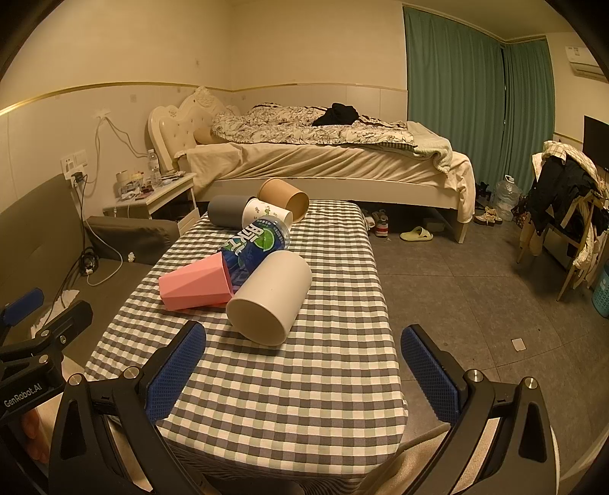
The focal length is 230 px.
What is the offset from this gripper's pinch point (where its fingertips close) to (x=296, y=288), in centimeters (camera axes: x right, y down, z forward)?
(-1.0, -0.2, 12.3)

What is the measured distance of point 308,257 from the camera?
389mm

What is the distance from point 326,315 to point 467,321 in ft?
3.011

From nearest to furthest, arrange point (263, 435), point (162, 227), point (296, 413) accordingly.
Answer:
point (263, 435)
point (296, 413)
point (162, 227)

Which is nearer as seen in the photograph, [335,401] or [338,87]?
[335,401]

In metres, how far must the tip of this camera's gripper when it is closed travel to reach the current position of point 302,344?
0.133

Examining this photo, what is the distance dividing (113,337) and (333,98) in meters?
2.787

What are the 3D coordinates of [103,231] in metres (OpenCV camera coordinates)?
(-0.849, -0.102, 0.716)

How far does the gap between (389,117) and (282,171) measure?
1833 mm

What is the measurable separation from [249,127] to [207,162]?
0.430m

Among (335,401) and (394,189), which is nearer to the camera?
(335,401)

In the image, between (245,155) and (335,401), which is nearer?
(335,401)

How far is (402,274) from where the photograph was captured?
1.130m

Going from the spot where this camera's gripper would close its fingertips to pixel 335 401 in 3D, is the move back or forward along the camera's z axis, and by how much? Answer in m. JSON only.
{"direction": "forward", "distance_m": 0.059}

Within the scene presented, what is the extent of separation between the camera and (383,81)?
200.8 centimetres

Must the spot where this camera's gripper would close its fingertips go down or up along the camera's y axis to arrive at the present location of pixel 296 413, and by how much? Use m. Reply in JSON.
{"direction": "down", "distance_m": 0.107}

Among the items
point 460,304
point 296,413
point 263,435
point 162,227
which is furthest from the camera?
point 460,304

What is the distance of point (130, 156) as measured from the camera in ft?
3.405

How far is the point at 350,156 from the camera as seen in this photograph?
3.954ft

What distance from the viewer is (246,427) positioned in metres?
0.165

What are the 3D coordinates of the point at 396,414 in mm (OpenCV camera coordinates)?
(85, 147, 169)

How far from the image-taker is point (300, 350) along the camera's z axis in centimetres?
24.1

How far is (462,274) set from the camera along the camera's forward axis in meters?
1.110

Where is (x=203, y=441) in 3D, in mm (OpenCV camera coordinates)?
(-91, 167, 147)

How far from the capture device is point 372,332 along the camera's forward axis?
0.842 feet

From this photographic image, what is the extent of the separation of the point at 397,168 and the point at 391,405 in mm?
1292

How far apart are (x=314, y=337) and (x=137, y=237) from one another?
78.9 centimetres
